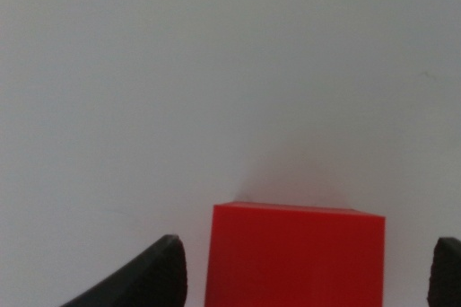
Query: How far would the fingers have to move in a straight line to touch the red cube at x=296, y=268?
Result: The fingertips are 0.005 m from the red cube at x=296, y=268.
